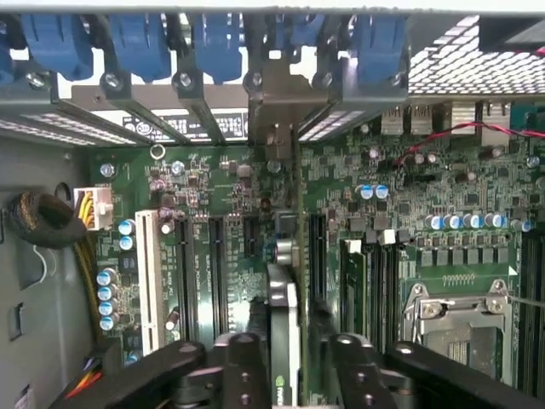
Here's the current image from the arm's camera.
point column 360, row 138 camera range - 209 mm
point column 376, row 29 → point column 169, row 187 length - 153 mm
camera depth of point column 38, row 231 - 140 mm
